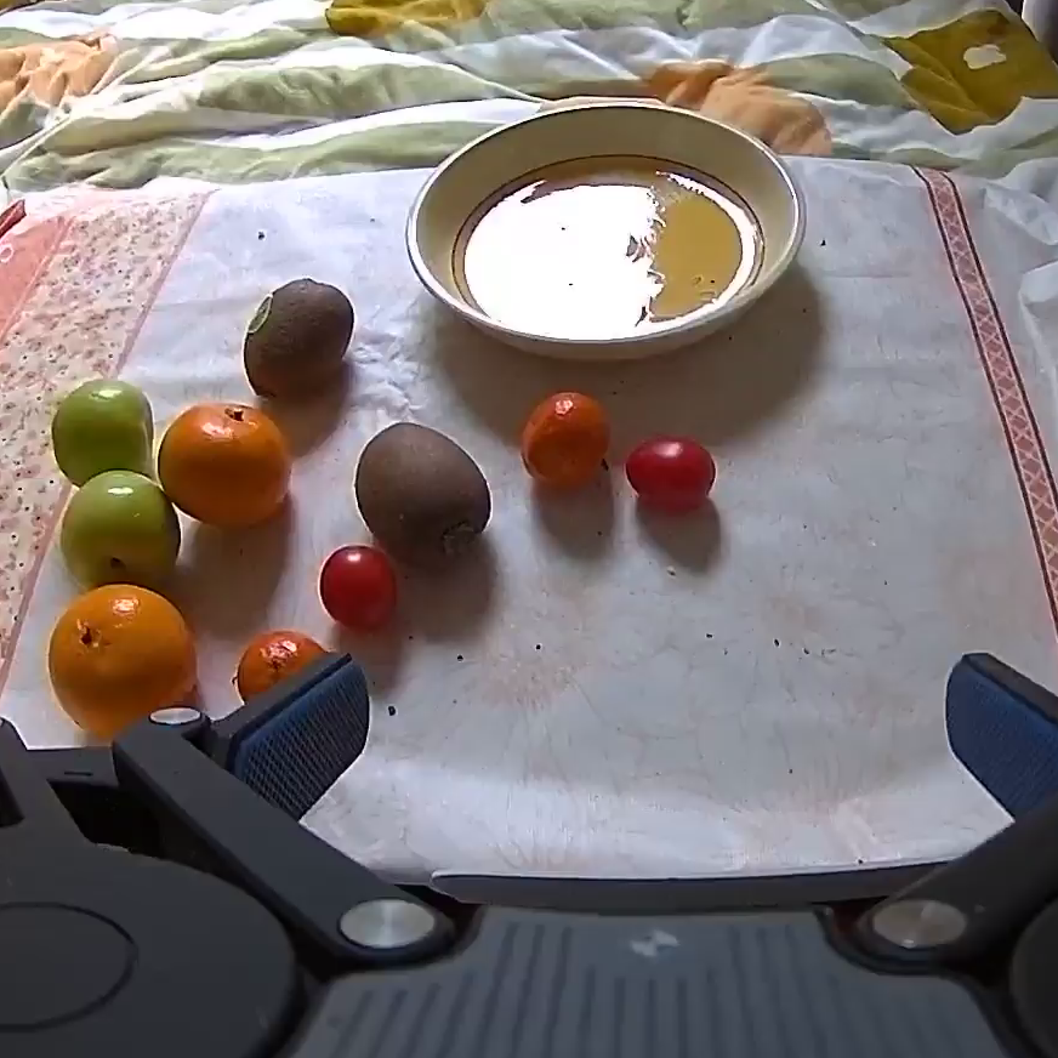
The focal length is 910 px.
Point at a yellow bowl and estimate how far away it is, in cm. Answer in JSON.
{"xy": [573, 131], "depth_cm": 49.9}
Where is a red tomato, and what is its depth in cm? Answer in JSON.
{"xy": [667, 471], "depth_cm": 35.2}
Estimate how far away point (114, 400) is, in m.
0.354
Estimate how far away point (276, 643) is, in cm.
30.1
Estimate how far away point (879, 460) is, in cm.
38.0
